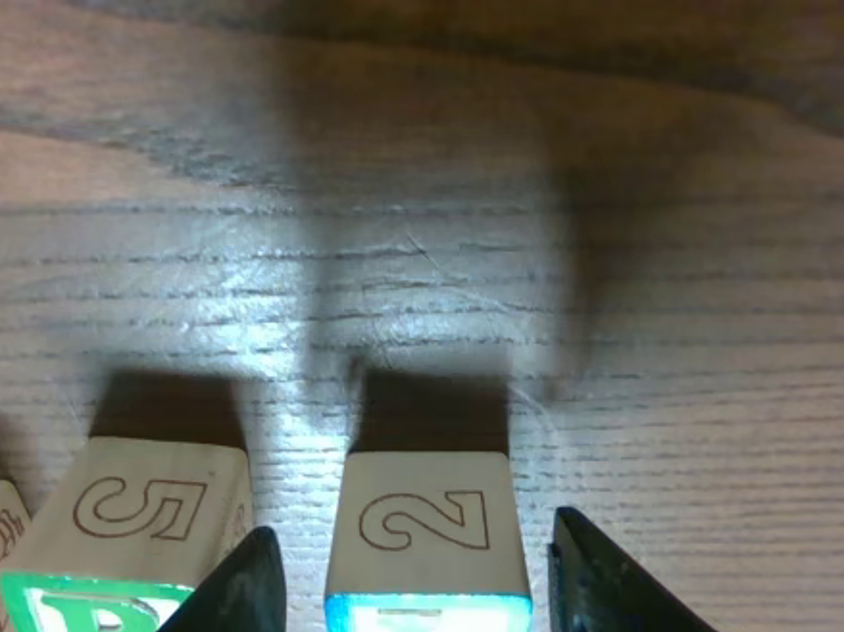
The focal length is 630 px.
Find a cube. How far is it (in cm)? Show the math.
Location: (429, 606)
Endpoints: (329, 571), (525, 571)
Apparent size = 525 - 329 = 196 px
Real size: about 2.9 cm
Depth = focal length * real size / apparent size = 630 * 2.9 / 196 = 9.3 cm
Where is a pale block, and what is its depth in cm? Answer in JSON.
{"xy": [143, 519], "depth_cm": 9.8}
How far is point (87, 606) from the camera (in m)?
0.092
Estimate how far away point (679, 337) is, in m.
0.099
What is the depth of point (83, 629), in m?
0.094
